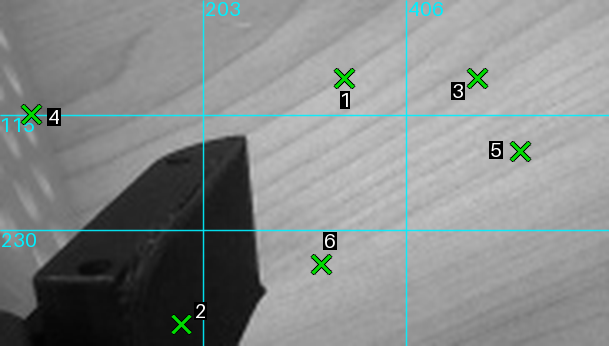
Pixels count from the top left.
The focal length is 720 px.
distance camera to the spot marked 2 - 8.3 cm
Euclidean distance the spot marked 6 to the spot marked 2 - 8.4 cm
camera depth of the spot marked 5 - 17.3 cm
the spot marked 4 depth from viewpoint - 18.1 cm
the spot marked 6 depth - 16.5 cm
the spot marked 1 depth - 19.2 cm
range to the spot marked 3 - 18.6 cm
